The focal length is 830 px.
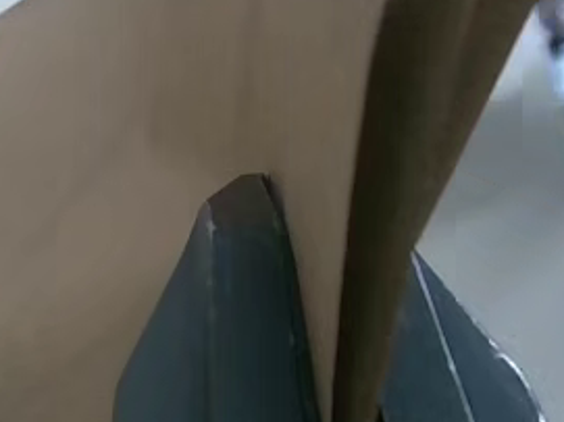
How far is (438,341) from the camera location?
7.1 centimetres

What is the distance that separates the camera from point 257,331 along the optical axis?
0.212 feet

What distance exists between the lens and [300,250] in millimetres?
73

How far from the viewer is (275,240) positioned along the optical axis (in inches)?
2.94

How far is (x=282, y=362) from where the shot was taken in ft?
0.208

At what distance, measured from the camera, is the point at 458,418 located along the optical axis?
0.211 ft

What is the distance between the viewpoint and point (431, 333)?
0.072m

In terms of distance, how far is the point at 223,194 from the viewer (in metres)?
0.085

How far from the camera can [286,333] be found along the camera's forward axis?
0.216ft
